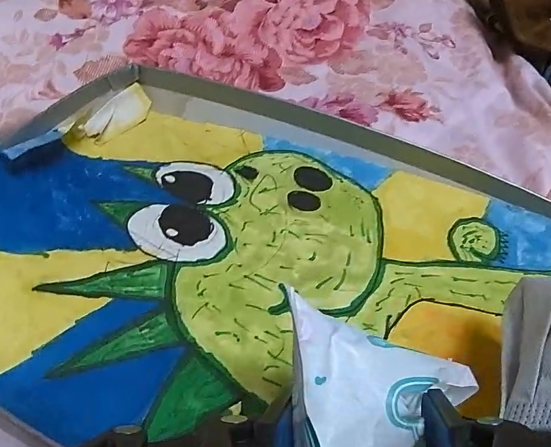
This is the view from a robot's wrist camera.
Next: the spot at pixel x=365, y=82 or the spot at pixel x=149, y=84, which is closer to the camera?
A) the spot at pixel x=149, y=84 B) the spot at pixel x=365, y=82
A
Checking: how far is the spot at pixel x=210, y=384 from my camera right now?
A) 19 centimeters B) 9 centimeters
A
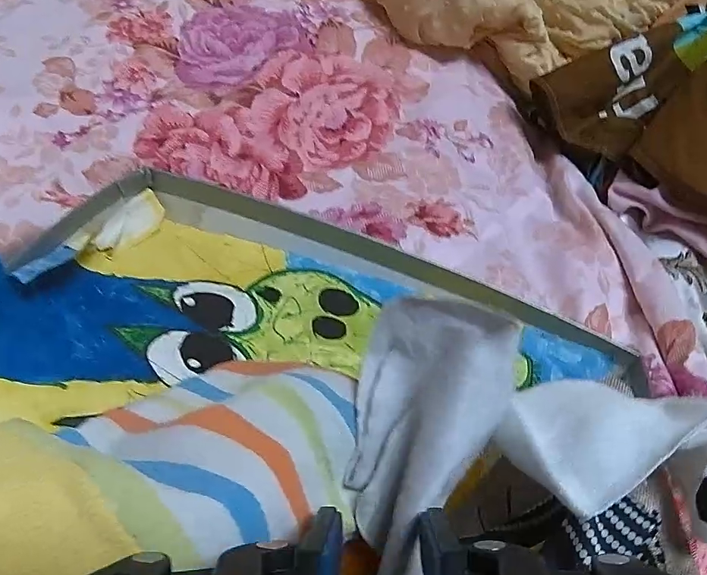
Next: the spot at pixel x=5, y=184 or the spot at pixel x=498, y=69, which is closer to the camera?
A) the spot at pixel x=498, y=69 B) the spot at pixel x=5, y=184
B
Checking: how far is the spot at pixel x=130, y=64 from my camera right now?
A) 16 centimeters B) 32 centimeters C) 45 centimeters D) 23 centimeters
C
